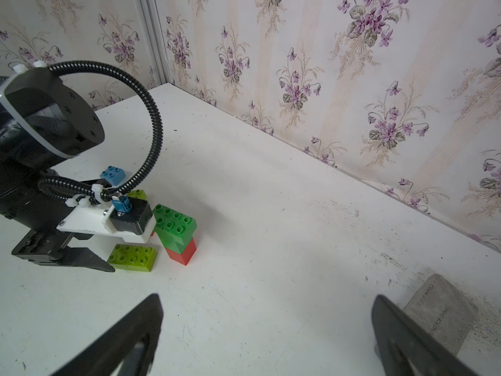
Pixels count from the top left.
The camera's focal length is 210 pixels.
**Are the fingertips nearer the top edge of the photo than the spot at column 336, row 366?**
Yes.

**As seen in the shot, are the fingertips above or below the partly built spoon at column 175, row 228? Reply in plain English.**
In the shot, the fingertips are below the partly built spoon at column 175, row 228.

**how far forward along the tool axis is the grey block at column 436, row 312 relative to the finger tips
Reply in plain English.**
The along-axis distance from the fingertips to the grey block at column 436, row 312 works out to 0.136 metres.

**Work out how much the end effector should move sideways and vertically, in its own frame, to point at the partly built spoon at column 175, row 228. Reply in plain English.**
The sideways and vertical offset from the gripper's axis to the partly built spoon at column 175, row 228 is 0.120 metres left and 0.089 metres down.

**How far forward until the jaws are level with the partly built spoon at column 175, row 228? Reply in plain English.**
Measured along the approach axis, the fingertips are short of the partly built spoon at column 175, row 228 by 0.172 metres.

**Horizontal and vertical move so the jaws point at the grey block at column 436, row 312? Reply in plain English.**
The end effector points straight at the grey block at column 436, row 312 after shifting 0.251 metres right and 0.199 metres down.

